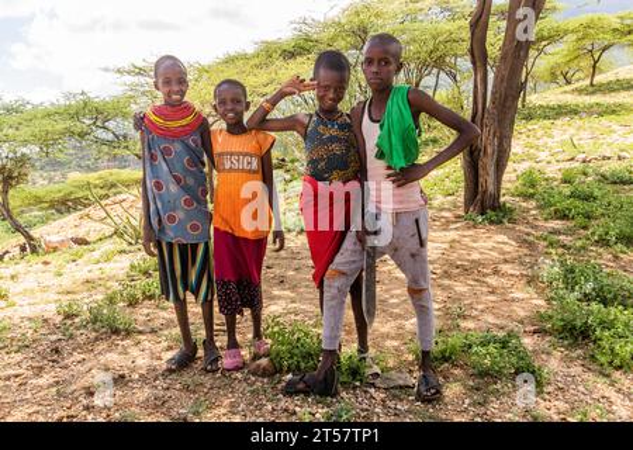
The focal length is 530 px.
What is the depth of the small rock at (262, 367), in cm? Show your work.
Edge pixels: (247, 369), (276, 369)
True size ≈ 16.8 cm
Apparent size = 276 - 247 = 29 px
Depth = focal length · true size / apparent size = 530 · 16.8 / 29 = 307.0 cm
